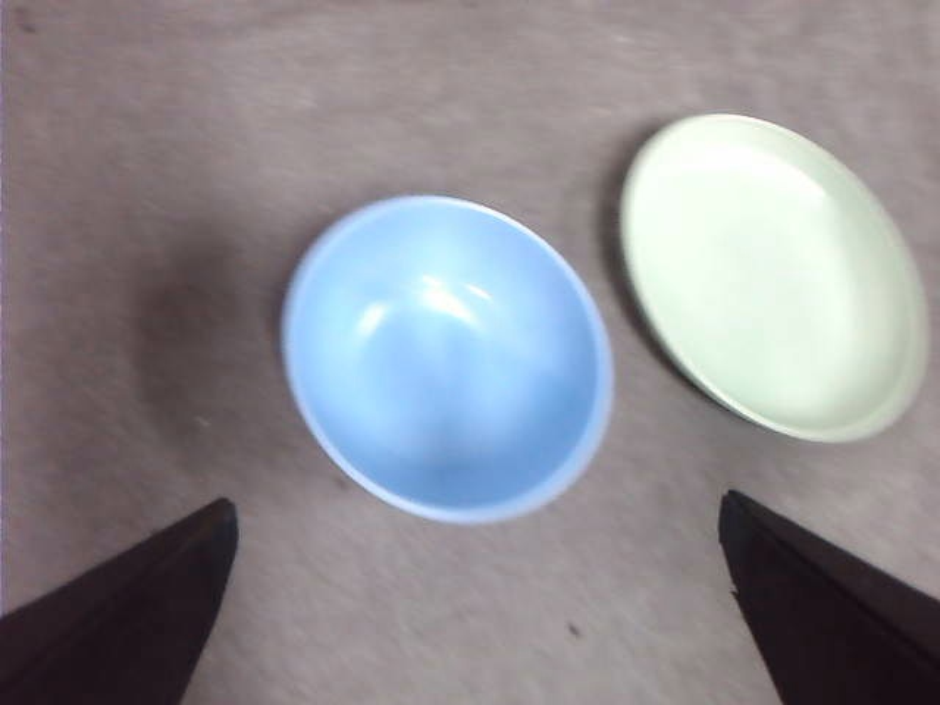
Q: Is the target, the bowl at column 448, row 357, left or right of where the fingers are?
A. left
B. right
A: A
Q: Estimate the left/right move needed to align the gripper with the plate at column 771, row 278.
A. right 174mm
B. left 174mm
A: A
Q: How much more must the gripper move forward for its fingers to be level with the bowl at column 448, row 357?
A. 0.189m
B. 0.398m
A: A
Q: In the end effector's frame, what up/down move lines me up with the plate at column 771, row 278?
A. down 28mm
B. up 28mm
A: A
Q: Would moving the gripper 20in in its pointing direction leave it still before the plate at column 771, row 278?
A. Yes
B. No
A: B
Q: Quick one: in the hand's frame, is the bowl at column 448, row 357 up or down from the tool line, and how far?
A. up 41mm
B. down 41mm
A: B
